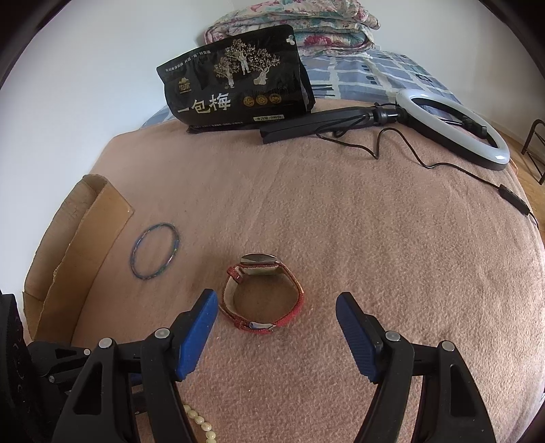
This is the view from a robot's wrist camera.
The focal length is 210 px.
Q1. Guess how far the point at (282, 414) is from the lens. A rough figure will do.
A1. 106 mm

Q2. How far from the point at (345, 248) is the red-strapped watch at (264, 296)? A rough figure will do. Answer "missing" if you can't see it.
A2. 76 mm

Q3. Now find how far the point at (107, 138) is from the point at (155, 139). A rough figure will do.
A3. 267 mm

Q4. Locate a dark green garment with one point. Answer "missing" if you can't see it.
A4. missing

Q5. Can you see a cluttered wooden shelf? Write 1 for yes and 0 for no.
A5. 0

